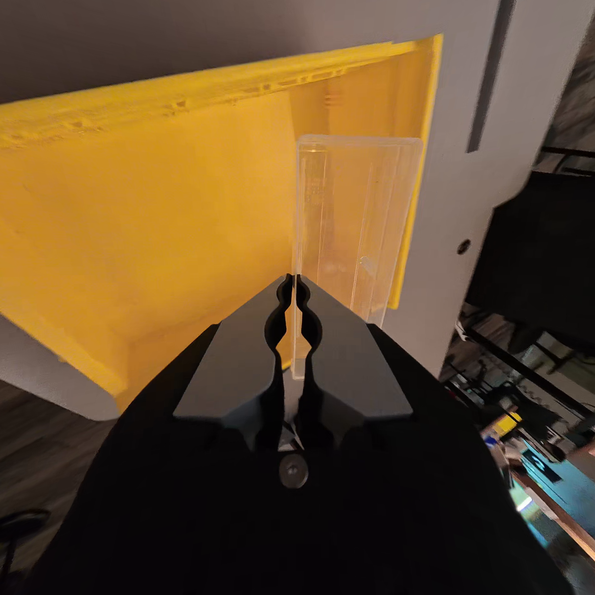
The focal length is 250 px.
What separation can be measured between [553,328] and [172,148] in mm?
1003

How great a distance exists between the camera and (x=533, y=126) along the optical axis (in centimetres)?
36.8

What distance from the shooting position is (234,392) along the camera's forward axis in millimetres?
70

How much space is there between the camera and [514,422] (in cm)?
303.1

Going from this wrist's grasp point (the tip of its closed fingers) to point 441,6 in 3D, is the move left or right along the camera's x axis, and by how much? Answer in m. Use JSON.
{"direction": "right", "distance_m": 0.131}

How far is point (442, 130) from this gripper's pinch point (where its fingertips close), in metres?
0.29

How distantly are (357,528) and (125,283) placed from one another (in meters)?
0.26

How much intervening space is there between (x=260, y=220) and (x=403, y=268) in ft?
0.49

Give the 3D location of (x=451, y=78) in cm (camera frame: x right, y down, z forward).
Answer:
(16.5, -23.4, 26.7)

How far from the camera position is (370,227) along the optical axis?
142 mm

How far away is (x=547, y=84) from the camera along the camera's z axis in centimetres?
33.4

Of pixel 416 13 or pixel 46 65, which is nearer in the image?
pixel 46 65

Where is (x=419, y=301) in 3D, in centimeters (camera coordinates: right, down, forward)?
(27.7, 1.0, 56.9)

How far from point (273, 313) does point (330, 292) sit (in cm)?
7.5

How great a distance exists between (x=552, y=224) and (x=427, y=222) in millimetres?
396

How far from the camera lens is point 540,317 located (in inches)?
28.28

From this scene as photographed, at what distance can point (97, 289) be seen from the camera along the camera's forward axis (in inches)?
8.67

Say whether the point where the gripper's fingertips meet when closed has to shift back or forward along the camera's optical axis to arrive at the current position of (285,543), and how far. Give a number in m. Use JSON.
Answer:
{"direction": "back", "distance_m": 0.112}

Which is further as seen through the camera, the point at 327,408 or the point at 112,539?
the point at 327,408

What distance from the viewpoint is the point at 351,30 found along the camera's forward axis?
20.3cm

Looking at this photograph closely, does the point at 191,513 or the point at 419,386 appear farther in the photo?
the point at 419,386

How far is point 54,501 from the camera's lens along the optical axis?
4.433 feet

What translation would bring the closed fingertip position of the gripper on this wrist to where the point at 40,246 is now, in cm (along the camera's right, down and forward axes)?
(-19.0, -2.5, 3.3)

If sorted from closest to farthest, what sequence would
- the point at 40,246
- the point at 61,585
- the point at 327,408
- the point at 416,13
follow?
the point at 61,585 < the point at 327,408 < the point at 40,246 < the point at 416,13

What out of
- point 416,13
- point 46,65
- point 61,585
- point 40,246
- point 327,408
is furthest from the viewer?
point 416,13

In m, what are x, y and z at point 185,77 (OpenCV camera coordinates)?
(-0.045, -0.088, 0.100)

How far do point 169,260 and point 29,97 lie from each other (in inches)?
4.98
